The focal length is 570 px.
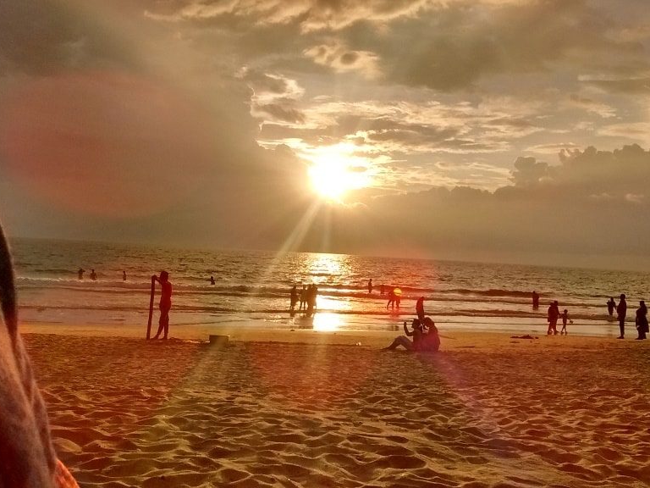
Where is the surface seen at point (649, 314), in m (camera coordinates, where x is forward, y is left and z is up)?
(46.23, -27.61, -6.03)

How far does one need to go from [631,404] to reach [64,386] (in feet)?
30.9

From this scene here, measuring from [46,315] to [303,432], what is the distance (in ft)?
78.9

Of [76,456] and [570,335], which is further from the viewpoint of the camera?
[570,335]

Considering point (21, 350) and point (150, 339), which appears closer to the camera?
point (21, 350)

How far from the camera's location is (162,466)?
548 cm

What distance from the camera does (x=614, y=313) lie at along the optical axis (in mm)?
48231

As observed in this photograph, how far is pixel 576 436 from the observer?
7.13 meters

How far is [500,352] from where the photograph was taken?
17.8m

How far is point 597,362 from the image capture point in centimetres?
1561

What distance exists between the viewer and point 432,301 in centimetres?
5098

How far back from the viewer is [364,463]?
19.0 feet

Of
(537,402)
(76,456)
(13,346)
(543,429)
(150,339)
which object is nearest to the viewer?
(13,346)

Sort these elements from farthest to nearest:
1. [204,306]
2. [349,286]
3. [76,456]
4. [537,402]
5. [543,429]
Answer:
1. [349,286]
2. [204,306]
3. [537,402]
4. [543,429]
5. [76,456]

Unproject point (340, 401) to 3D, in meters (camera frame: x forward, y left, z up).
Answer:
(9.13, -0.26, -2.54)

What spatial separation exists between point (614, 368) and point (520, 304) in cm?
3886

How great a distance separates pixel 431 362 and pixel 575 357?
5424mm

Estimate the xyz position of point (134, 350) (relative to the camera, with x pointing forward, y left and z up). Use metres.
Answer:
(15.21, 4.97, -2.78)

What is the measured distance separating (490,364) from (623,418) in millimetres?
6251

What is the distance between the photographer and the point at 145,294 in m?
43.3

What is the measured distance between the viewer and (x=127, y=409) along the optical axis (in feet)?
25.4

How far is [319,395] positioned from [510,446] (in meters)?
3.76

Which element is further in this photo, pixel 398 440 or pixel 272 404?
pixel 272 404
